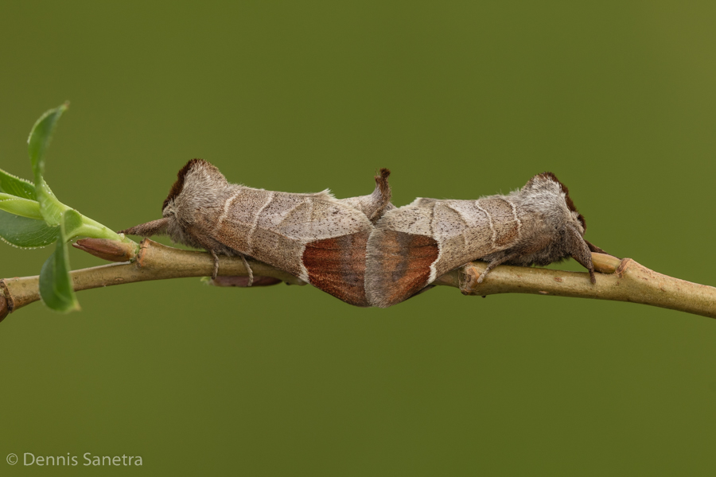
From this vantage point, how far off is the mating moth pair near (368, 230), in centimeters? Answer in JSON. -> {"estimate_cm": 5.6}
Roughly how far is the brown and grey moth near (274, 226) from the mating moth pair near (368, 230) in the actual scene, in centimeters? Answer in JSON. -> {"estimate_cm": 0.7}
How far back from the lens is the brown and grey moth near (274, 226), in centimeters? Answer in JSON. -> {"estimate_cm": 5.6}
